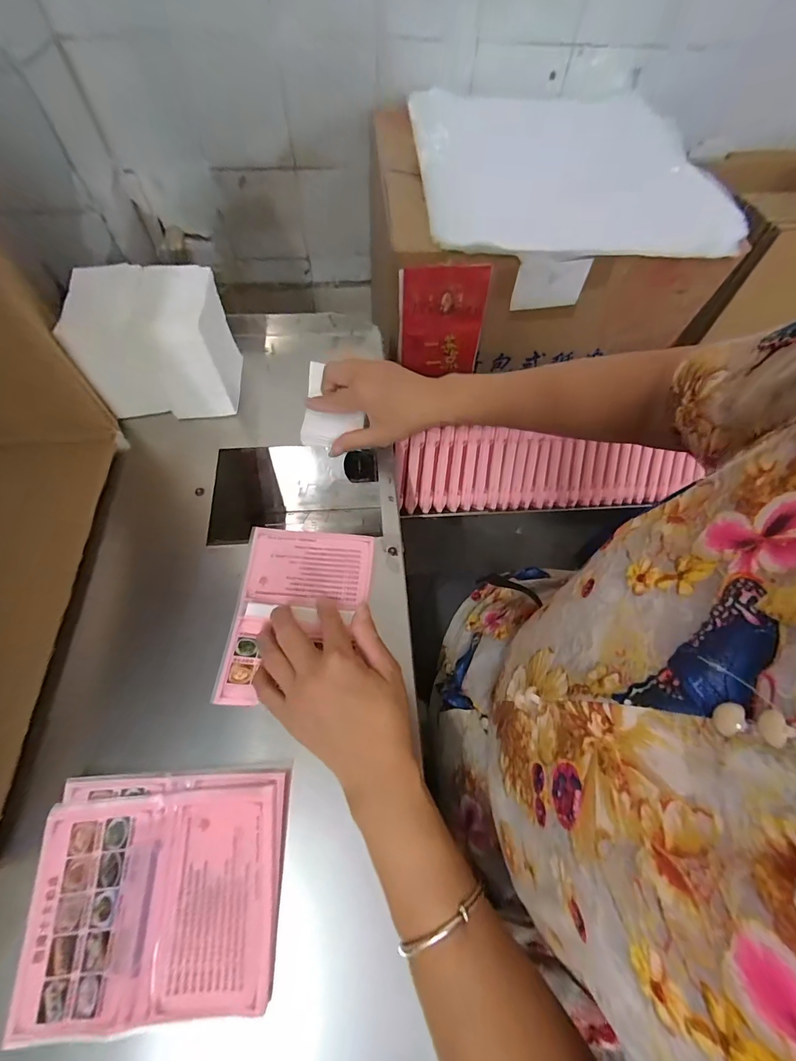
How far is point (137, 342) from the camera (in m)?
0.385
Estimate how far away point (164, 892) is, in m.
0.269
